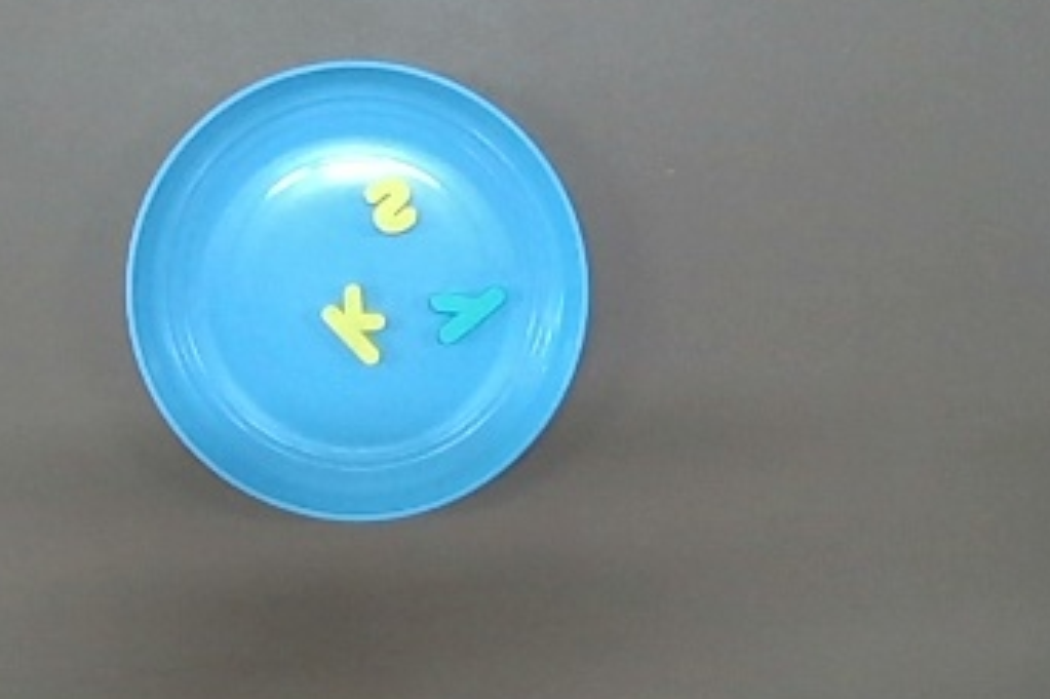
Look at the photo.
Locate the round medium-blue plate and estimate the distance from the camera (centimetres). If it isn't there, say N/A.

x=223, y=411, 53 cm

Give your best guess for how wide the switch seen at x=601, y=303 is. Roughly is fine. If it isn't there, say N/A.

N/A

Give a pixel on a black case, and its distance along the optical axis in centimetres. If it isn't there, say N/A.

N/A

